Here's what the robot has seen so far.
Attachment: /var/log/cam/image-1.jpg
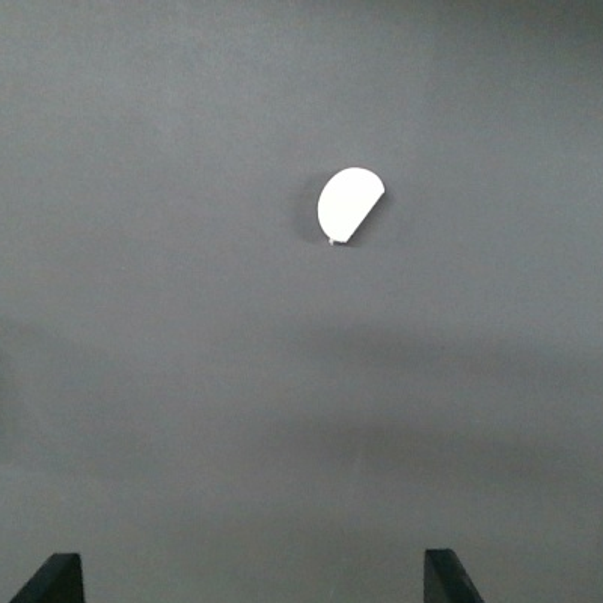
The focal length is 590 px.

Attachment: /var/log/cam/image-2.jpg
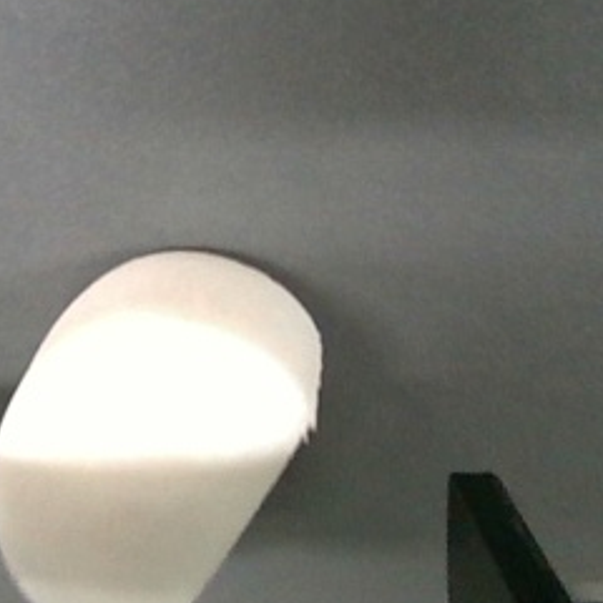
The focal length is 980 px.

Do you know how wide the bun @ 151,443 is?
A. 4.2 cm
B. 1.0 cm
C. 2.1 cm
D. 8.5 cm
A
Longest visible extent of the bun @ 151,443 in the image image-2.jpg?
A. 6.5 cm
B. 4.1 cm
A
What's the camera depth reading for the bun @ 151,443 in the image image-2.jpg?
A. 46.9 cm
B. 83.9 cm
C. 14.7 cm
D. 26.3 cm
C
